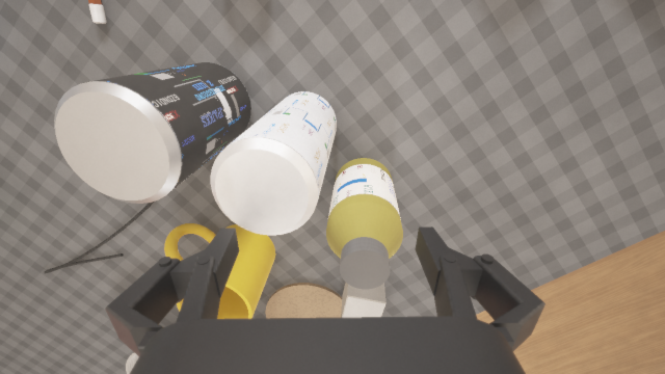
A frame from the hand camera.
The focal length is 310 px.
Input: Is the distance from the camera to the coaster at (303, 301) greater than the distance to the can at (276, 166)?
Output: yes
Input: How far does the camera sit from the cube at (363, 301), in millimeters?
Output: About 300mm from the camera.
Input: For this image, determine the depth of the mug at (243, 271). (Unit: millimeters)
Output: It's roughly 267mm from the lens.
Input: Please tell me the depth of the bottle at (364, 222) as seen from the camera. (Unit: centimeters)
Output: Estimated at 19.4cm.
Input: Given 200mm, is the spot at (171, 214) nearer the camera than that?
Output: no
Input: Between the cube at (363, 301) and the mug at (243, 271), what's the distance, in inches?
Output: Close to 4.7in.
